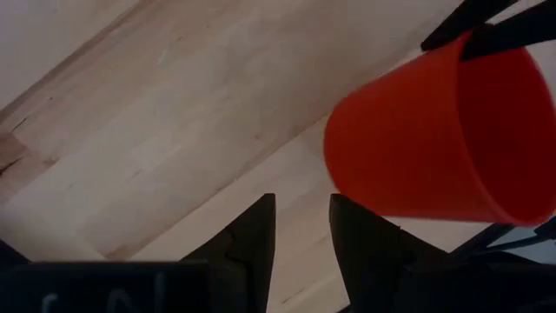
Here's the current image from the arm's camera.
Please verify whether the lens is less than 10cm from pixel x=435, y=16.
nope
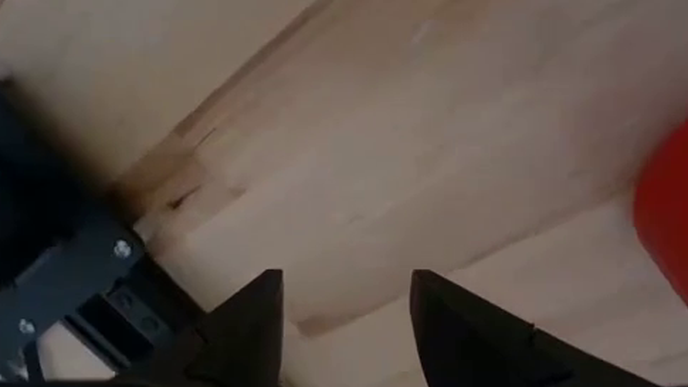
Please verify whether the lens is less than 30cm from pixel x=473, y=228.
yep
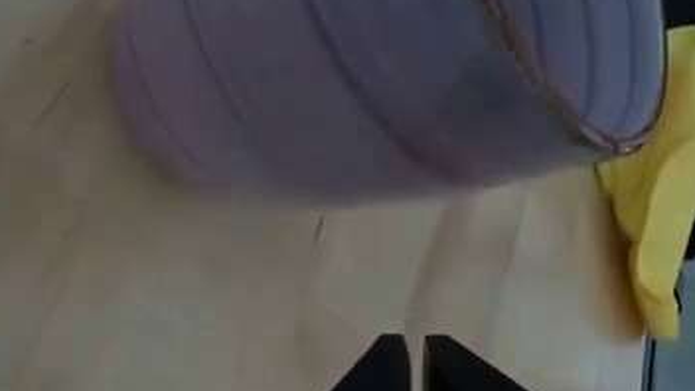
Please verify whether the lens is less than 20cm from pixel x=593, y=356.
nope
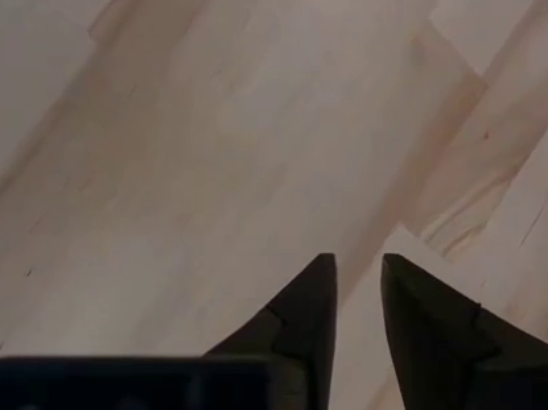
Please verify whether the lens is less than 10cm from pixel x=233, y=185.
nope
